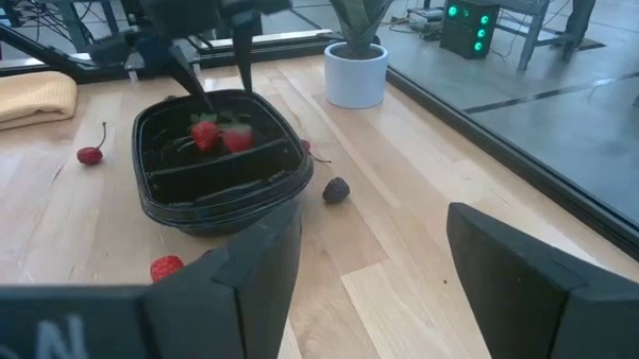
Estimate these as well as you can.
<question>After a horizontal flip of the image, would the blackberry at (337, 190) sit on the right side of the cherry at (90, 156)?</question>
<answer>no</answer>
<question>From the camera's view, the space between the blackberry at (337, 190) and the cherry at (90, 156) lies on which side of the cherry at (90, 156), left or right?</question>
<answer>right</answer>
